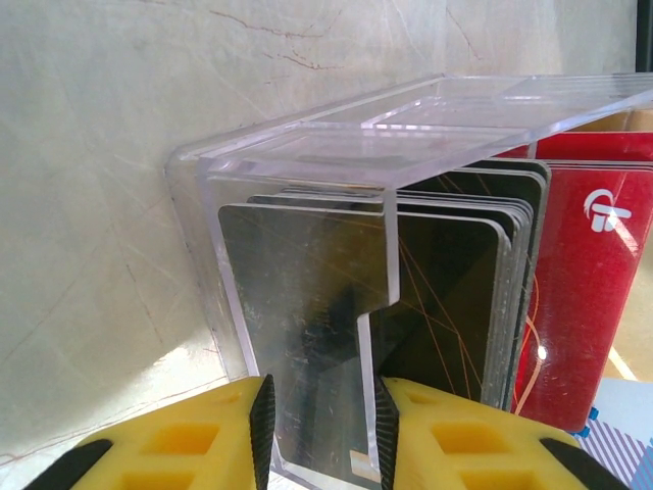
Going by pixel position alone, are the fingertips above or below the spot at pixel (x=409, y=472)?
above
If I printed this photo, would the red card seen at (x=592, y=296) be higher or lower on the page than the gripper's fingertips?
higher
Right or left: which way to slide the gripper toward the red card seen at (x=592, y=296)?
right
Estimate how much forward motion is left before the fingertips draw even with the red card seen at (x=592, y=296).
1.7cm
